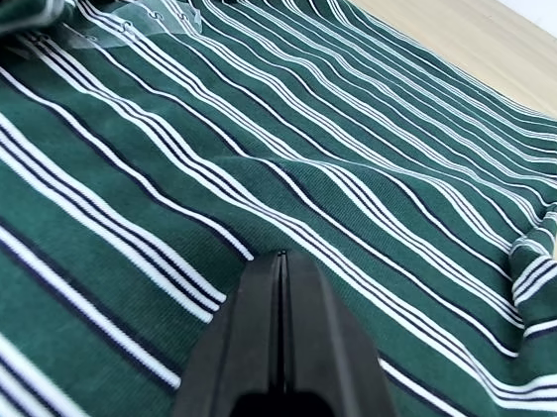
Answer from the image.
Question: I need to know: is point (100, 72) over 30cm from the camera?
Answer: No.

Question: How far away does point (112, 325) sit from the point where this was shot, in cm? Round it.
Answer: 9cm.

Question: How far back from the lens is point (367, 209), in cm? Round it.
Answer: 13cm.

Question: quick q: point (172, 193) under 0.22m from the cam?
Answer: Yes.

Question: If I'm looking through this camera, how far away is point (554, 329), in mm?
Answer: 108mm.

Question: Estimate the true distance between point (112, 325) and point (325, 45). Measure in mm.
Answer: 246mm.

